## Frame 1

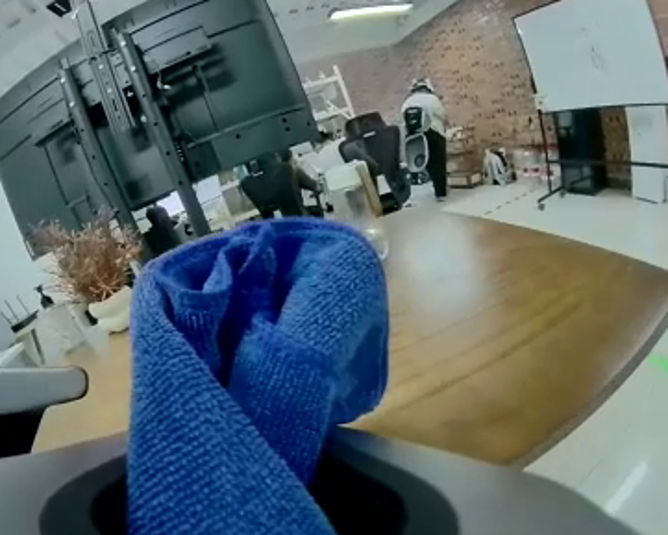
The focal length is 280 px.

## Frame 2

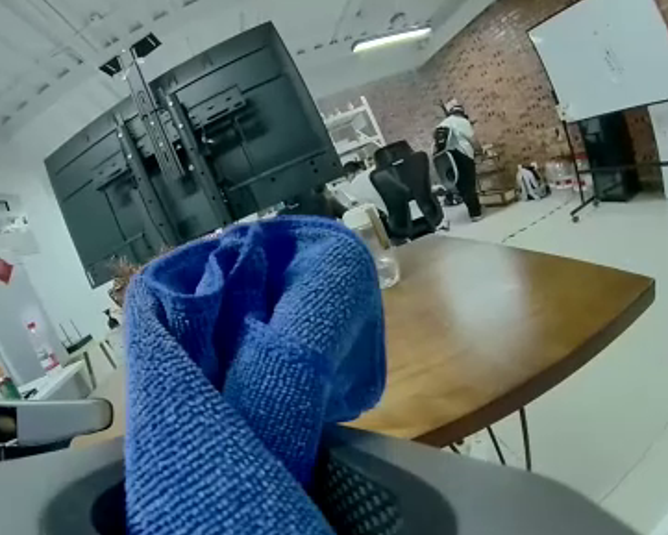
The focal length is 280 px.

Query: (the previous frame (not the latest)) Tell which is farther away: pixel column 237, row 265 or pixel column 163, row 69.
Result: pixel column 163, row 69
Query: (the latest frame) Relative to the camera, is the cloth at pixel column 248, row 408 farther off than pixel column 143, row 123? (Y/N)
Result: N
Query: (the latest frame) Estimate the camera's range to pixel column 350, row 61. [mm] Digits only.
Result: 3613
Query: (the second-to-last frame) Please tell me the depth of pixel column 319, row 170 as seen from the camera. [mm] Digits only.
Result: 2541
